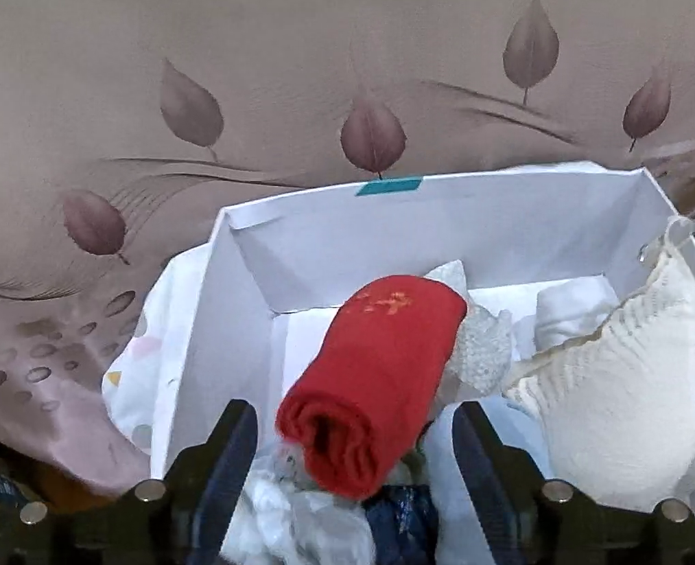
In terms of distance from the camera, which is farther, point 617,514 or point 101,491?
point 101,491

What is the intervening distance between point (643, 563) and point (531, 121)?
390 mm

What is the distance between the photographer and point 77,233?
1.191ft

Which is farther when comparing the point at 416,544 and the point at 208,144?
the point at 208,144

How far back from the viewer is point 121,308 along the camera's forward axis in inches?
17.36

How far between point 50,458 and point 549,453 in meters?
0.639

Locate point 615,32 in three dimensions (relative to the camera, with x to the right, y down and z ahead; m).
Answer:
(0.232, -0.219, 0.264)

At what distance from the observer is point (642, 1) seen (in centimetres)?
23.3

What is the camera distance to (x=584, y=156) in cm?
39.2

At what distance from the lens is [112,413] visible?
41.5 centimetres

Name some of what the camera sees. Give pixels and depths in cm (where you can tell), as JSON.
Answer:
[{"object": "white box", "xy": [251, 315], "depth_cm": 28.6}, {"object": "red roll", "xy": [378, 387]}]

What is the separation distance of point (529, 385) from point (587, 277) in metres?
0.181

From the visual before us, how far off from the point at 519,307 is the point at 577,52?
23.1 centimetres

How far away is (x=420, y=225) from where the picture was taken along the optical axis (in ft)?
0.891

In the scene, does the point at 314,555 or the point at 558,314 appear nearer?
the point at 314,555

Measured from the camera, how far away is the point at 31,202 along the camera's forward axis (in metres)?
0.314

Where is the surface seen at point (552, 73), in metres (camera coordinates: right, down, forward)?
(0.180, -0.187, 0.309)

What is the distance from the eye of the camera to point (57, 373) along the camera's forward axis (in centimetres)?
44.7
